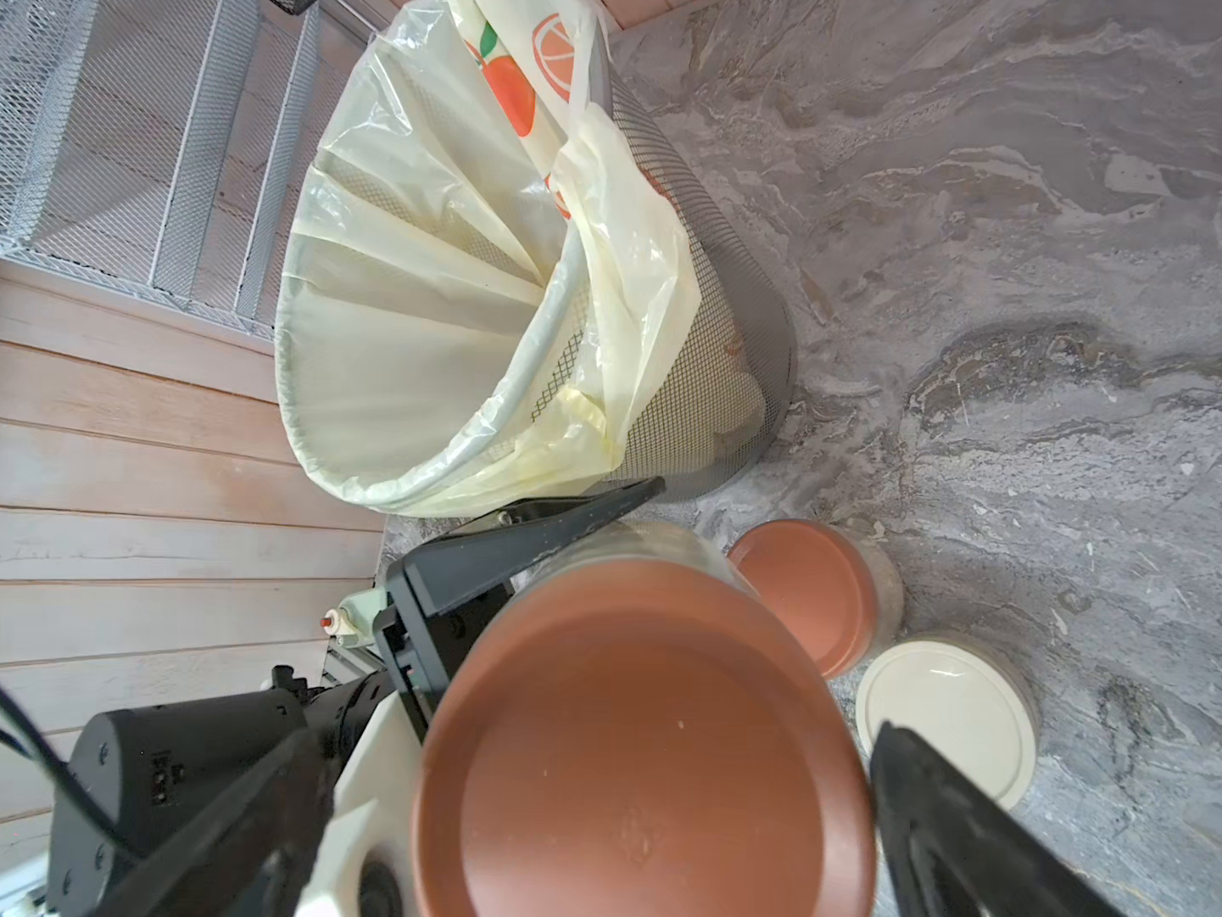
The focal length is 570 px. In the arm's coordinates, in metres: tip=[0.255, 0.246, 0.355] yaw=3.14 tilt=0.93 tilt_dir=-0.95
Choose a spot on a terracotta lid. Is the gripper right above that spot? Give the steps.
Terracotta lid: pixel (641, 809)
Where the gripper would land: (609, 764)
Offset right in the image ≈ 0.006 m
Offset up in the image ≈ -0.005 m
Image right, in the arm's axes = (cos(yaw), sin(yaw)) = (cos(3.14), sin(3.14)) = (-1.000, 0.002)
Image up, in the arm's axes = (-sin(yaw), cos(yaw)) = (-0.002, -1.000)
Move = offset right × image right + offset up × image up = 0.006 × (-1.000, 0.002) + (-0.005) × (-0.002, -1.000) = (-0.006, 0.005) m
New position = tip + move = (0.255, 0.246) + (-0.006, 0.005) = (0.249, 0.251) m
Length of the move = √((-0.006)² + 0.005²) = 0.008 m
Lined up (within 0.02 m)? 0.008 < 0.02, so yes
